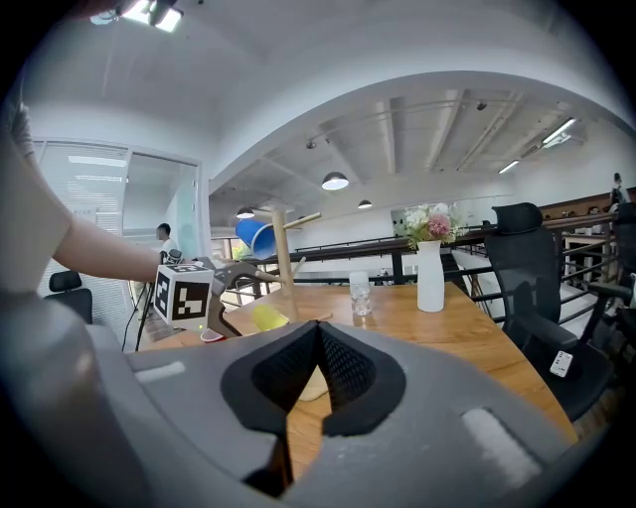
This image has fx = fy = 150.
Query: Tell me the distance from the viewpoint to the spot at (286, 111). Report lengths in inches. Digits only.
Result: 42
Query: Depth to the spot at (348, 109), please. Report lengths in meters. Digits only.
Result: 0.97
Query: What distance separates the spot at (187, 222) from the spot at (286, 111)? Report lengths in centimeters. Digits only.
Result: 182
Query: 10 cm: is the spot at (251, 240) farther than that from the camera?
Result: Yep.
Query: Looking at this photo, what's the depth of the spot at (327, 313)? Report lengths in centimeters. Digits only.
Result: 55
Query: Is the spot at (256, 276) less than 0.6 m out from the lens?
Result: Yep.
